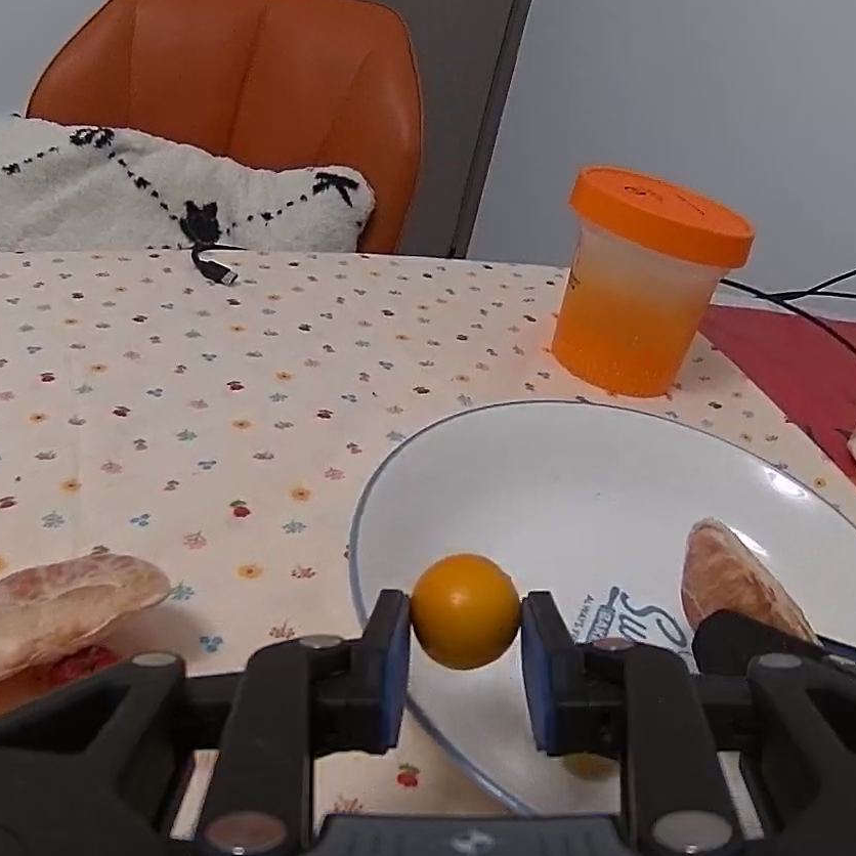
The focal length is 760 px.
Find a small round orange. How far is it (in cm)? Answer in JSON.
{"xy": [465, 611], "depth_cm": 14.4}
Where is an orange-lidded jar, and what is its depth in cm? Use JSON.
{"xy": [642, 304], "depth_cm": 38.3}
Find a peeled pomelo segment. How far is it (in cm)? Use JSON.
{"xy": [28, 616], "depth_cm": 17.4}
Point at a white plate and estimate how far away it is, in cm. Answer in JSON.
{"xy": [581, 483], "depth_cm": 29.5}
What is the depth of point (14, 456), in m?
0.254
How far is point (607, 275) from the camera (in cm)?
38.2
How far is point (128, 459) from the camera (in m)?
0.271
